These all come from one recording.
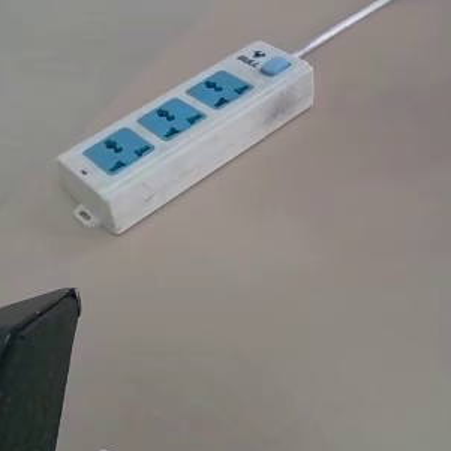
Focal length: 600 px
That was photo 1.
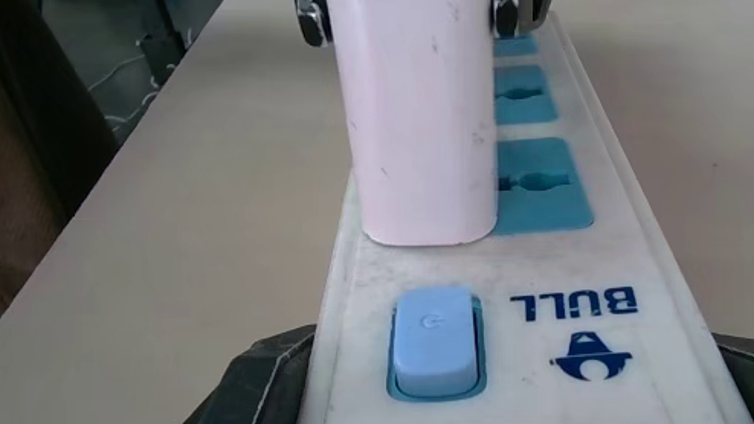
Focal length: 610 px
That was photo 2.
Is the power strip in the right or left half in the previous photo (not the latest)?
Left

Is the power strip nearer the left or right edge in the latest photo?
Right

